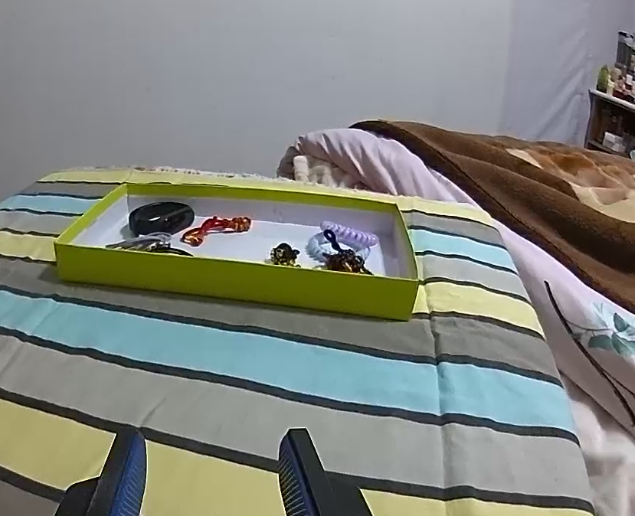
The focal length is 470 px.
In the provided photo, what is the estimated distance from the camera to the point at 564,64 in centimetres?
188.0

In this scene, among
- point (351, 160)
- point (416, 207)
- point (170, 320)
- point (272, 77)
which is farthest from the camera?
point (272, 77)

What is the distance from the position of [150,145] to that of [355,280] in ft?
4.032

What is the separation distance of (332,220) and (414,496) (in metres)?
0.299

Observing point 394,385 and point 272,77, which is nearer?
point 394,385

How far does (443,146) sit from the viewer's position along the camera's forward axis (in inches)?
31.79

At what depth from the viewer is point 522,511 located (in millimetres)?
200

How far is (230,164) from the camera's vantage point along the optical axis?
1.506 m

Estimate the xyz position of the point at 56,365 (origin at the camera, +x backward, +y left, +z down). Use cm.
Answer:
(-25.4, 16.1, 6.5)

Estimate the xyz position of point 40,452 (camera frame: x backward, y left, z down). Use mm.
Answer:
(-195, 139, 98)

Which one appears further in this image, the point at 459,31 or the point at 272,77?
the point at 459,31

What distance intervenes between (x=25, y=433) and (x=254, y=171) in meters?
1.401

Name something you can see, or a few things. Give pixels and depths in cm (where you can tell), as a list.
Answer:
- lilac spiral band (346,233)
- black bangle (161,213)
- lime-green tray (235,278): 32.8 cm

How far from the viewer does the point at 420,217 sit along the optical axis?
50.7 centimetres

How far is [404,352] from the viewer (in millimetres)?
306

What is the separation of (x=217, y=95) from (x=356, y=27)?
0.525m

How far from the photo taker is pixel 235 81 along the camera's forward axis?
138.8 cm

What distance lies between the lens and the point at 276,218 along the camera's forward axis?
18.35 inches
